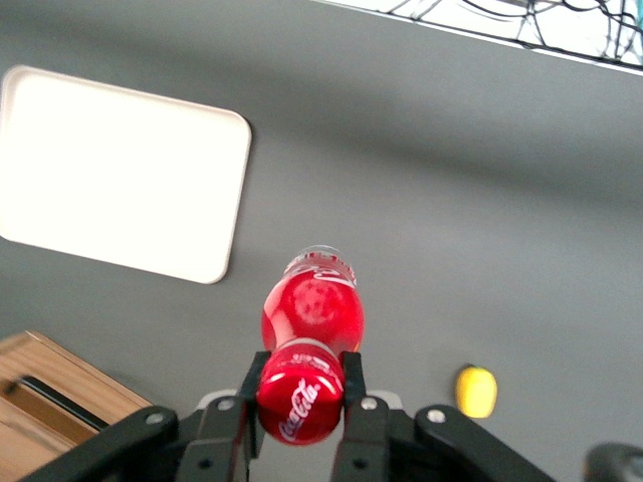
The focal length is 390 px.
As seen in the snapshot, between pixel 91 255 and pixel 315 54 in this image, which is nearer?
pixel 315 54

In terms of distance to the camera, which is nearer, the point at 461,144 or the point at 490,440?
the point at 490,440

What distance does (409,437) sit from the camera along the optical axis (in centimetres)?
10.1

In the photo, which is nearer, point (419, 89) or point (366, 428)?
point (366, 428)

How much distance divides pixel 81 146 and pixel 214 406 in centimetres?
61.8

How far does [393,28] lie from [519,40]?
194 mm

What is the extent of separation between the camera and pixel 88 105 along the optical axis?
1.896ft

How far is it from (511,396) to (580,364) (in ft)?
0.391

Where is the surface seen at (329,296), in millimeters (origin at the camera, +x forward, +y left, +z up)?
(169, -1, -24)

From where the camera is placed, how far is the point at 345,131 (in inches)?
22.65

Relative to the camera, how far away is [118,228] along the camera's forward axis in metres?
0.601

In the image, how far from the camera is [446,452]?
0.304 feet

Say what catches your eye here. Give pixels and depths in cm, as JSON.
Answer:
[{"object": "tray", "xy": [121, 171], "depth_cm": 58.9}, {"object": "coke bottle", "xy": [312, 312], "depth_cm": 16.2}]

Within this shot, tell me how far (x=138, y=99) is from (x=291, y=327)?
21.78 inches

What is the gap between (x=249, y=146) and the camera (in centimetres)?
58.1

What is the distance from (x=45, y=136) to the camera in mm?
585

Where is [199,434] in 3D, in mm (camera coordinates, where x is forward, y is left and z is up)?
(95, 31, -48)

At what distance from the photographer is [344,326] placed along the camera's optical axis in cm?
16.4
